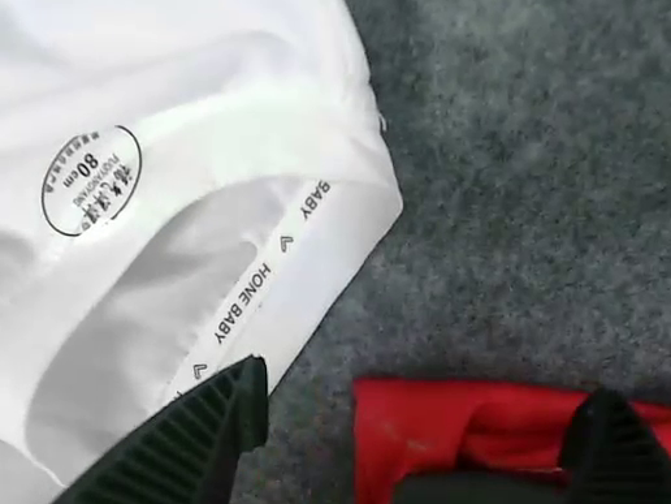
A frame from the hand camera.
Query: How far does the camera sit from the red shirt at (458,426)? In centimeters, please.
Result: 17.5 centimeters
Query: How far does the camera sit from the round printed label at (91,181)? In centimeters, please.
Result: 16.4 centimeters
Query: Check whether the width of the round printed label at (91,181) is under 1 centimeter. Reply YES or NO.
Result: NO
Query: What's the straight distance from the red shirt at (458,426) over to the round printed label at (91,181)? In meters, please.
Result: 0.127 meters
